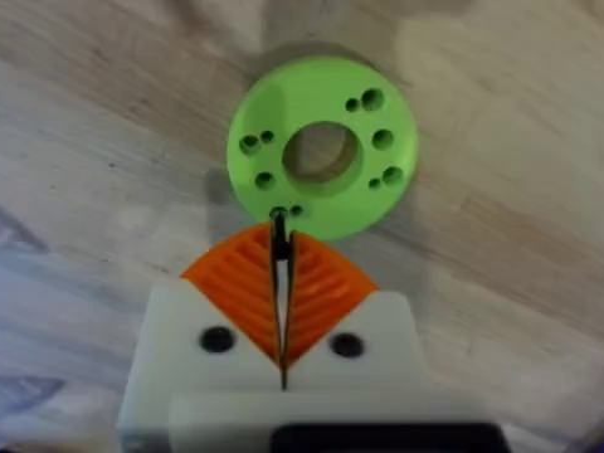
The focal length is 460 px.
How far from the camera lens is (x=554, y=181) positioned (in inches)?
9.90

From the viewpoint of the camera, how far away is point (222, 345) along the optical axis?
0.483 ft

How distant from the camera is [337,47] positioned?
208mm

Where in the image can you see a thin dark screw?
(278, 227)

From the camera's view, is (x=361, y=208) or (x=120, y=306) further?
(x=120, y=306)

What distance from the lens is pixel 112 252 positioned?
0.25m

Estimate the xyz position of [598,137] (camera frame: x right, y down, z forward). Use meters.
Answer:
(0.150, -0.045, 0.241)

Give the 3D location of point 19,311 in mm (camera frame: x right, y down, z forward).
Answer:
(-166, 50, 261)

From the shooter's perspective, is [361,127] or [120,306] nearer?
[361,127]

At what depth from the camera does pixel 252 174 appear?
0.697 ft

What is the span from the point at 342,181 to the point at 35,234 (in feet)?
0.54

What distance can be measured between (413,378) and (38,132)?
0.649 ft

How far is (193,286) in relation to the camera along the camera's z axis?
163mm

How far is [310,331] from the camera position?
0.506 ft

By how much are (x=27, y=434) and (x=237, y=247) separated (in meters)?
0.25

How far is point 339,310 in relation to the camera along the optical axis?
16.1 centimetres

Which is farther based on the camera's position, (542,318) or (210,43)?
(542,318)

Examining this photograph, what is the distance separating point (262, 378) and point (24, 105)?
17.3 cm
